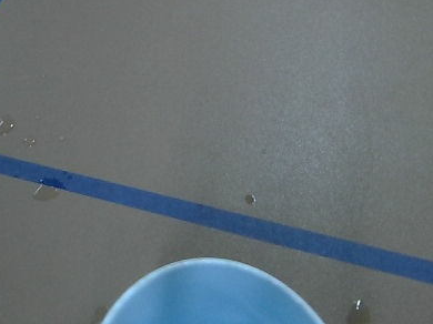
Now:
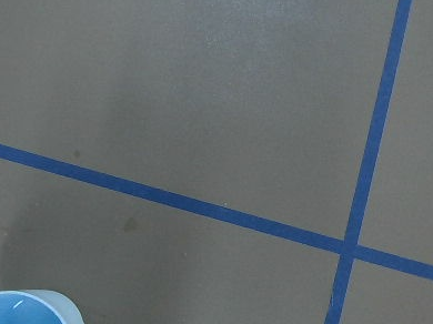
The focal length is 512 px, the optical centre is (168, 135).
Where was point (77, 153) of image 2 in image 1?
[245, 198]
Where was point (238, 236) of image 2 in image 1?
out of view
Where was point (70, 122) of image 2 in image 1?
[231, 156]
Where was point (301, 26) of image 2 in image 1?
out of view
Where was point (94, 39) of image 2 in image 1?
[256, 58]
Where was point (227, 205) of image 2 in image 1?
out of view
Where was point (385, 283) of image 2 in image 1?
out of view
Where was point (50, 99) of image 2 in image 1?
[200, 127]
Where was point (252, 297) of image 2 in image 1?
out of view
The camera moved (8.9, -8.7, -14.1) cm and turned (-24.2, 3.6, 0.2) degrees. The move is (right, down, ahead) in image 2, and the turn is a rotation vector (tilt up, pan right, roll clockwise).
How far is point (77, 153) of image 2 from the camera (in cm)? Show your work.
Match in image 1: (245, 198)
Lens distortion: small
Without the rotation = (245, 198) rotated by (24.2, -3.6, -0.2) degrees = (214, -23)
Disparity in y = -23 - 153 = -176 px
Pixels from centre = -23 - 135 = -158 px
Depth = (focal length * move down - pixels from centre * move ahead) / disparity = (512 * (-8.7) - (-158) * (-14.1)) / (-176) = (-4454.4 - 2227.8) / (-176) = -6682.2 / (-176) = 38.0 cm
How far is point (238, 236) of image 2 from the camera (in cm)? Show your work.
Match in image 1: out of view, so can't triangulate
Depth: about 36.7 cm
